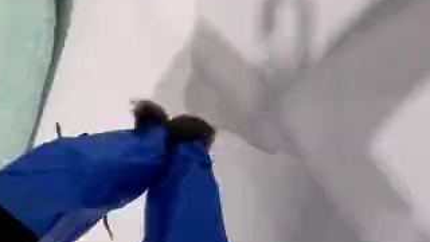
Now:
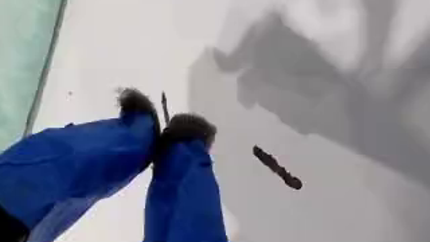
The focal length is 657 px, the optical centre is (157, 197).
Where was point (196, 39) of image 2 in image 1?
[76, 53]
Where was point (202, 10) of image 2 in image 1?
[78, 27]
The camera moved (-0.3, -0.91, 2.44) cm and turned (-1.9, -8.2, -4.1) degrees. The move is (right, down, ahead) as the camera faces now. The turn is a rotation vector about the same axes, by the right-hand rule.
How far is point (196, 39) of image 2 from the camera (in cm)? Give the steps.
In image 1: (76, 53)
Lens distortion: small
Corrected for the turn = (76, 53) rotated by (1.9, 8.2, 4.1) degrees = (181, 29)
Shift in x = 181 - 196 = -15 px
Pixels from centre = 181 - 157 = 24 px
Depth = (focal length × move right - pixels from centre × move ahead) / shift = (657 × (-0.3) - 24 × 2.44) / (-15) = (-197.1 - 58.56) / (-15) = -255.66 / (-15) = 17.0 cm
